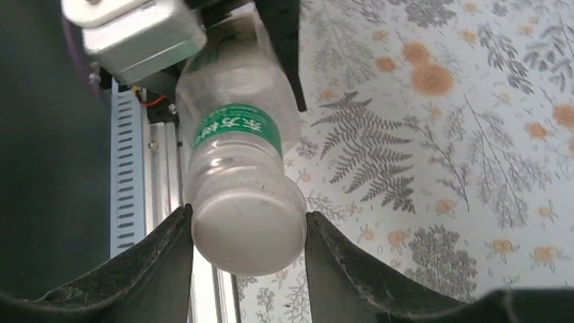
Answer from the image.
How wide do my fingers need to spread to hold the white cap at pixel (249, 209)? Give it in mm.
=> About 37 mm.
camera to the white cap at pixel (249, 209) distance pls
Give it in mm.
=> About 134 mm.
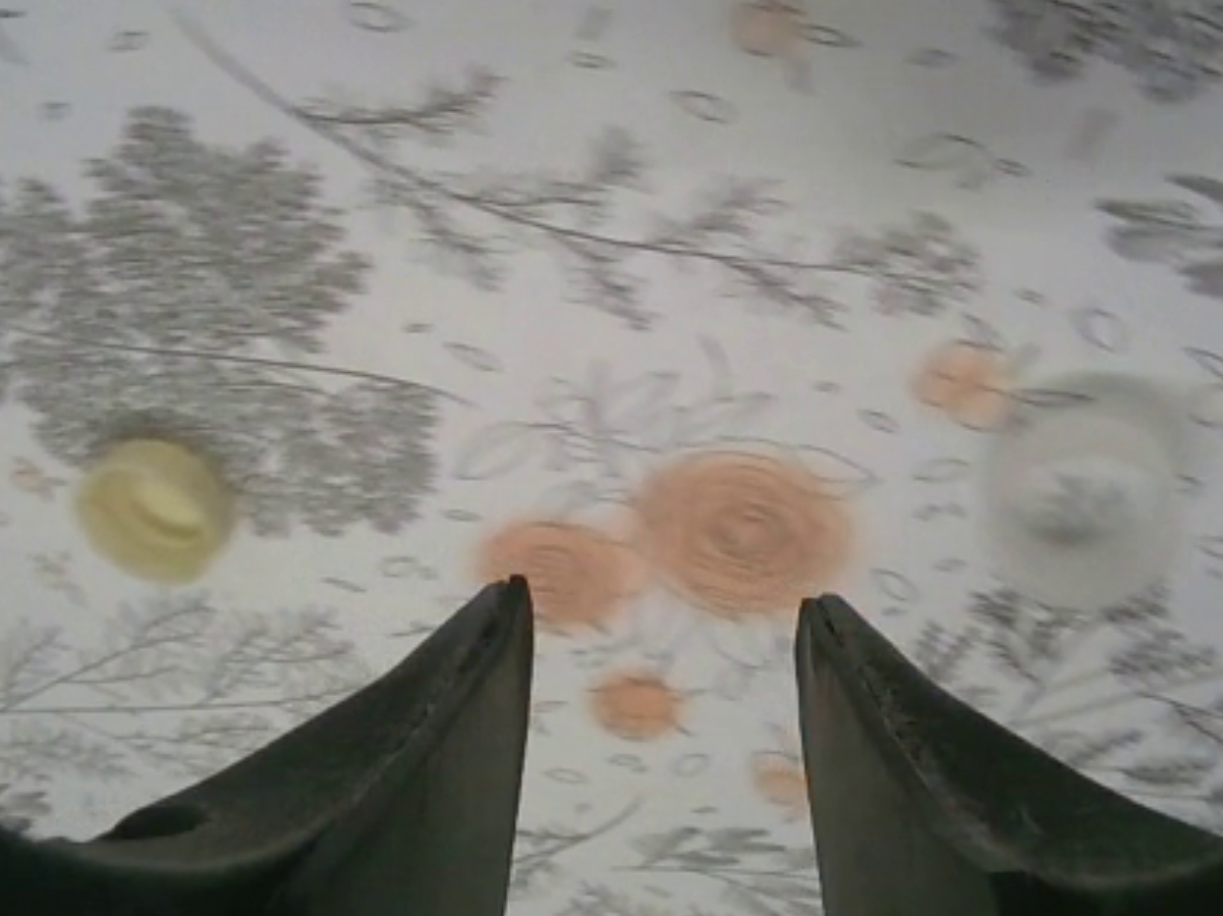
How wide do my fingers need to spread to hold the pale yellow round plastic cap at pixel (154, 508)? Give it in mm.
=> About 30 mm.
camera to the pale yellow round plastic cap at pixel (154, 508) distance pls
Give it in mm.
=> About 242 mm.
